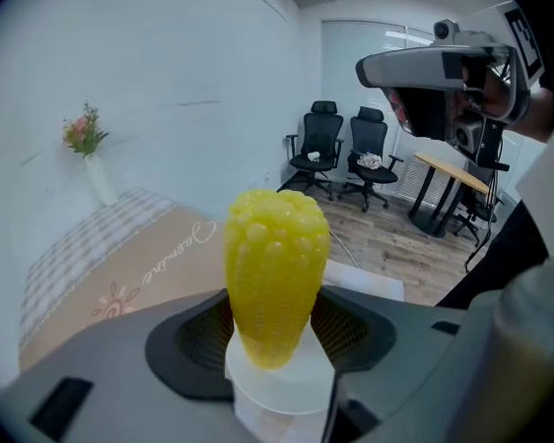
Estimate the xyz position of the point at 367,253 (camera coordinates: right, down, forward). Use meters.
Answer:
(0.774, 0.277, 1.174)

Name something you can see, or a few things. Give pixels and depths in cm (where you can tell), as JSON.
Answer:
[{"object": "corn cob", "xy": [276, 259], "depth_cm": 6.6}, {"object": "plate", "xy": [287, 388]}]

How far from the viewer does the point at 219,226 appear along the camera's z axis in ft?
0.947

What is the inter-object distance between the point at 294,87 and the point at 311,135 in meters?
0.627

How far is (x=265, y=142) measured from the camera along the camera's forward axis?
126.8 cm

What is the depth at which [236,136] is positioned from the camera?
927 millimetres

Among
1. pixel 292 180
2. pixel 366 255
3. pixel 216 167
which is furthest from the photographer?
pixel 292 180

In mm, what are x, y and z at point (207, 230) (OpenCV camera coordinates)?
(-138, 19, 279)

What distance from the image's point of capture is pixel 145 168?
0.494 metres

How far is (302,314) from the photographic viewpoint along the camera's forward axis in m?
0.079

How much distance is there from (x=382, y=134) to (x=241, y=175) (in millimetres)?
1745

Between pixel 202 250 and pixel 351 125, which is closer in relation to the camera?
pixel 202 250

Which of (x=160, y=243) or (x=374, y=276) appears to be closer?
(x=374, y=276)

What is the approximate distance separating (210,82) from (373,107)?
1.855 m

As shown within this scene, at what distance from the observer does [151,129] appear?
453 millimetres

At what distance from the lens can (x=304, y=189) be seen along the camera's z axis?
1925mm

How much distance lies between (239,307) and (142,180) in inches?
29.26

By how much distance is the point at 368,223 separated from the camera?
145.3 centimetres
